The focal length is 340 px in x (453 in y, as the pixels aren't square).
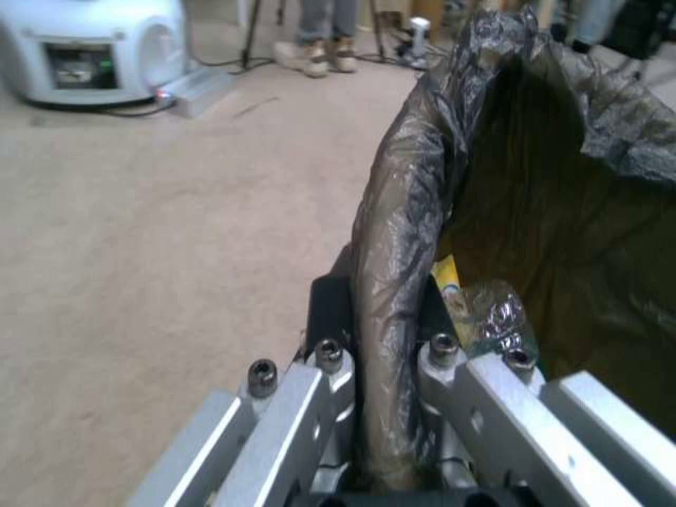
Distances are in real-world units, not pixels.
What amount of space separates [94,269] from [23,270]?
113 millimetres

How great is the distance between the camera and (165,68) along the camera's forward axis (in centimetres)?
102.4

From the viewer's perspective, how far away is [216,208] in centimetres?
77.0

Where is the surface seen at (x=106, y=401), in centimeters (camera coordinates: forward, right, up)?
(47.4, -32.0, -15.1)

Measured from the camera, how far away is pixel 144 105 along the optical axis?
1.025 m

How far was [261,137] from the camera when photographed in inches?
39.22

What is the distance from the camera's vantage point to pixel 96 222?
698 mm

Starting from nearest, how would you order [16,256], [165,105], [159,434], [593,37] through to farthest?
[159,434] → [16,256] → [165,105] → [593,37]

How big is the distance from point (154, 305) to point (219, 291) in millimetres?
107

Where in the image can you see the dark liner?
(401, 232)

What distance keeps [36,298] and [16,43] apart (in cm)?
59.4

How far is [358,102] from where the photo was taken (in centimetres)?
124.6

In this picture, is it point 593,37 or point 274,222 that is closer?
point 274,222

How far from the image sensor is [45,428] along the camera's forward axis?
1.455ft

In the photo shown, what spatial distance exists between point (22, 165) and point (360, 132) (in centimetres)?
86.6

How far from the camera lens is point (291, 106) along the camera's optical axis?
115.3cm

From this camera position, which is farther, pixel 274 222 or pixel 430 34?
pixel 430 34

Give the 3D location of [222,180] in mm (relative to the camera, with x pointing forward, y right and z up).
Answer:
(841, -281, 139)
